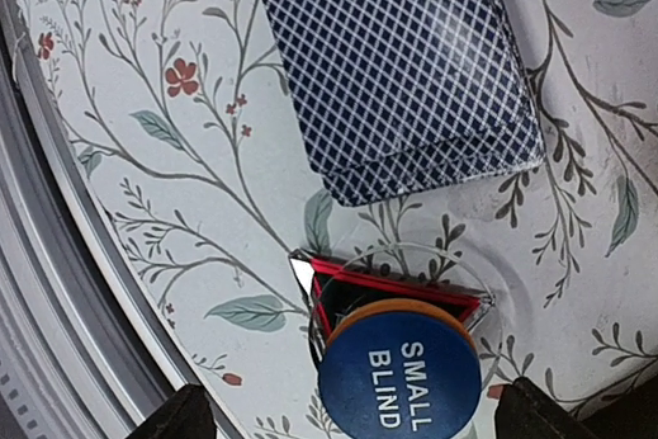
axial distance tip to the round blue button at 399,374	0.7 in.
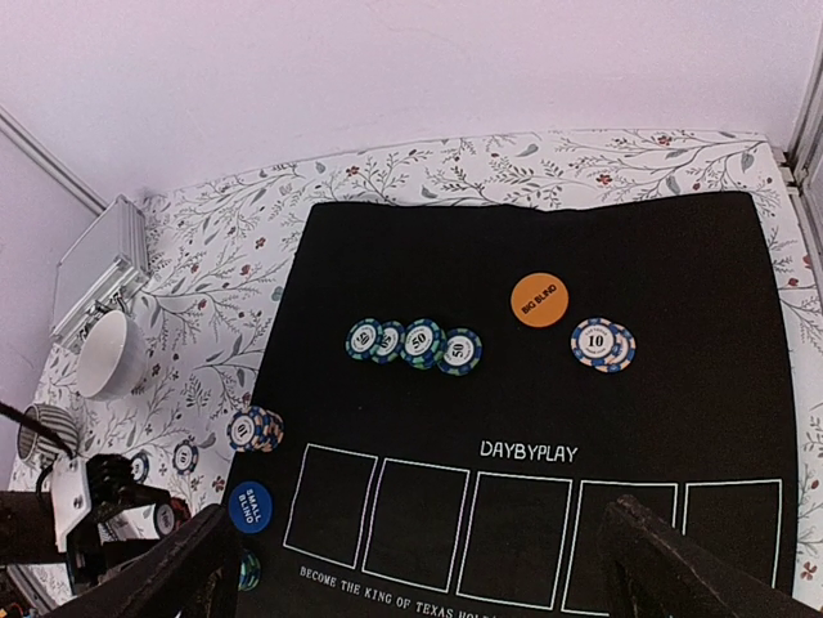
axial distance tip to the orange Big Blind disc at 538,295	10.4 in.
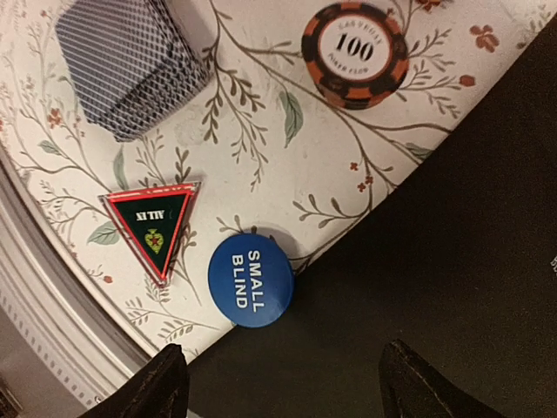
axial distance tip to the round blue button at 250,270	2.2 in.
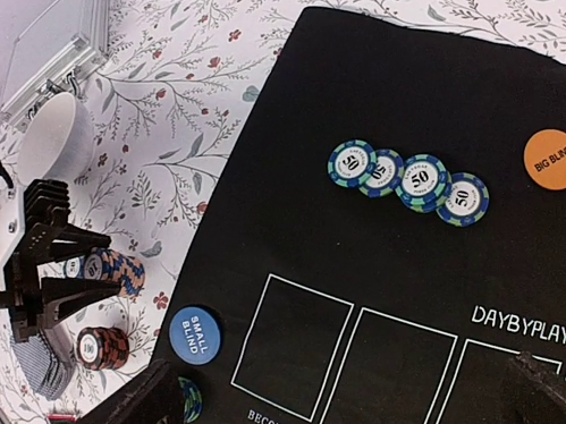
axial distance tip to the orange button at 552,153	7.3 in.
